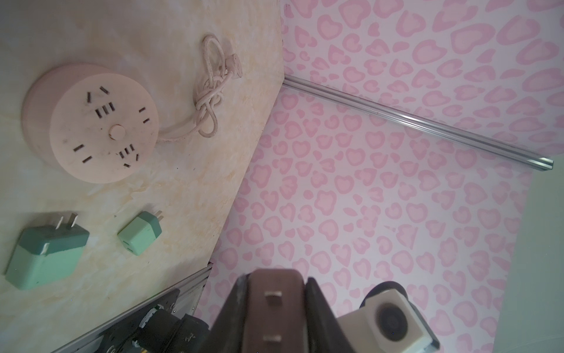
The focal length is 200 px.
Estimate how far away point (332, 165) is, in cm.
73.8
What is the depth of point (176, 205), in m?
0.370
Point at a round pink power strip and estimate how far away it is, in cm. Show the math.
Location: (100, 128)
Edges: (64, 170), (115, 73)
Apparent size = sqrt((115 - 64)^2 + (170 - 73)^2) = 110 px
True size: about 8.7 cm
Distance = focal length * true size / apparent size = 200 * 8.7 / 110 = 15.8 cm
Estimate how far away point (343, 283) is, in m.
0.666
